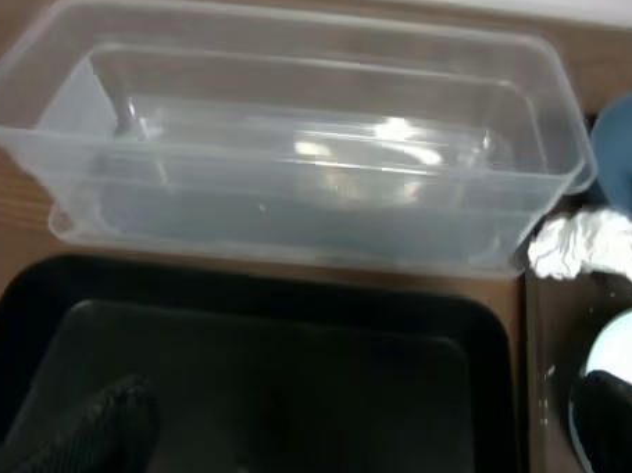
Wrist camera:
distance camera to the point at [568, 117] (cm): 24
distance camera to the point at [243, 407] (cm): 26
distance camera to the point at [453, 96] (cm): 33
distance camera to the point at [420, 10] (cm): 47
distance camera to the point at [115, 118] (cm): 36
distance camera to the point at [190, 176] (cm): 25
